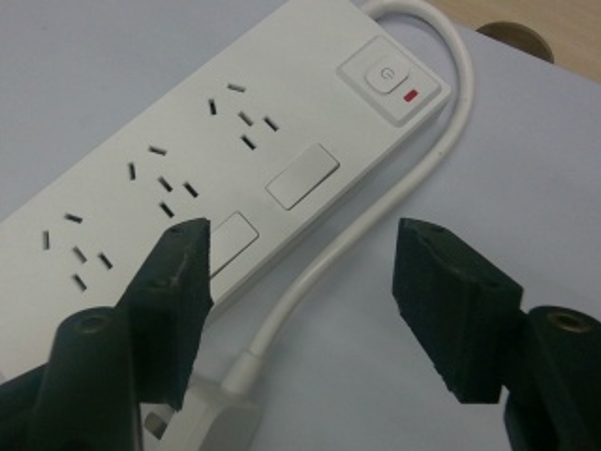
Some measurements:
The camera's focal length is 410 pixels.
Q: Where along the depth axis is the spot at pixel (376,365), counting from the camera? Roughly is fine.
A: ~172 millimetres
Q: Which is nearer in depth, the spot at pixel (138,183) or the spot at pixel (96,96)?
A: the spot at pixel (138,183)
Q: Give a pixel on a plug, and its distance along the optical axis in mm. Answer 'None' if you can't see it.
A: (215,419), 131 millimetres
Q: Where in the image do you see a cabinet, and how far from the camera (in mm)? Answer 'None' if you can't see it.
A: None
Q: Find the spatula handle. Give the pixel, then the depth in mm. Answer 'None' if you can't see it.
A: None
